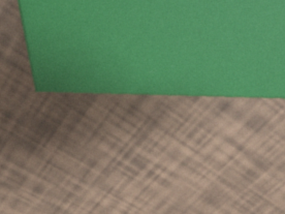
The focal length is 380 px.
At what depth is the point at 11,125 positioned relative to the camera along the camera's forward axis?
216mm

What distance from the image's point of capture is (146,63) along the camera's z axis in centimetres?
15.6

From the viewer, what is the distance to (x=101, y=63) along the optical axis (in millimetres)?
158

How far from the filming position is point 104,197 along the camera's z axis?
0.783 ft

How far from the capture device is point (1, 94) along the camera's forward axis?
0.207 metres

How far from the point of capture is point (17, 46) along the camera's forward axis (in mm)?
194

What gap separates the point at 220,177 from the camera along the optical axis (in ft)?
0.739

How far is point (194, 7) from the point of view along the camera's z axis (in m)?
0.145
